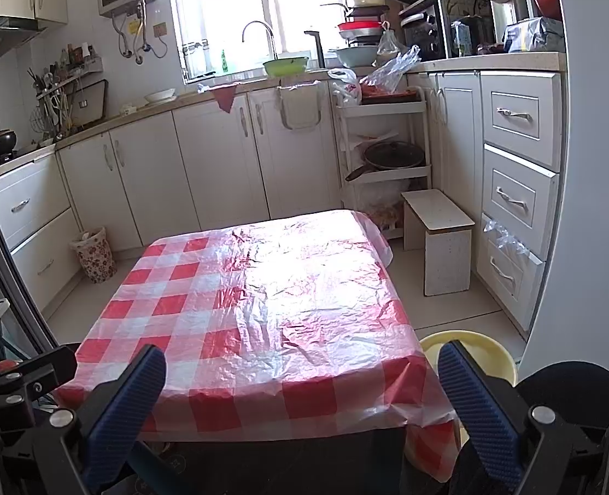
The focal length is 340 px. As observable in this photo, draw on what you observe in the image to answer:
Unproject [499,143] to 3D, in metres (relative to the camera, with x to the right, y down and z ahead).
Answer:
(0.529, -0.283, 0.771)

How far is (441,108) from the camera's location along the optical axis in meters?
1.106

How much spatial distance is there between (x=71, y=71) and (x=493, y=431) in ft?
8.243

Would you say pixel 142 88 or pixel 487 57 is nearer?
pixel 487 57

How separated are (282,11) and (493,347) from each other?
2.101m

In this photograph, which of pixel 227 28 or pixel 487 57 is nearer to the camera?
pixel 487 57

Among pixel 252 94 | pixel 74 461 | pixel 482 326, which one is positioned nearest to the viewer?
pixel 74 461

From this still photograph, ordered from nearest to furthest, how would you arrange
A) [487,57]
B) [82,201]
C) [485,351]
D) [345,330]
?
[345,330]
[485,351]
[487,57]
[82,201]

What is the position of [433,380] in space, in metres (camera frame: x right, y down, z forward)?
(0.145, 0.149, 0.337)

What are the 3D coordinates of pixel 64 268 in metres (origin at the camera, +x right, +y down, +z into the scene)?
(-1.266, 0.107, 1.450)

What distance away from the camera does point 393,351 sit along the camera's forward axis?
0.357 m

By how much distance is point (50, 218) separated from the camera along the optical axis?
137.5 cm

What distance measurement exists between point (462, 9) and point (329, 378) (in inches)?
63.08

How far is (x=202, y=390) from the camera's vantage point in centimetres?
34.7

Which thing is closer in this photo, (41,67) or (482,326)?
(482,326)

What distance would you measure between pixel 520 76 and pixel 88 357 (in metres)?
1.019

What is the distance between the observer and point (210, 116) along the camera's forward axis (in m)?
1.437

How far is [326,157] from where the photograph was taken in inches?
60.20

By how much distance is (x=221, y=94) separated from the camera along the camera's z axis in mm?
1385

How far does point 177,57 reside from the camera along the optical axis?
174.8 centimetres

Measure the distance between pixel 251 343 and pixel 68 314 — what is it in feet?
4.653

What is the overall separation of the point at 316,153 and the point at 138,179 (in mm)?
905

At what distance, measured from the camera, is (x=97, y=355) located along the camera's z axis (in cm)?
41.7
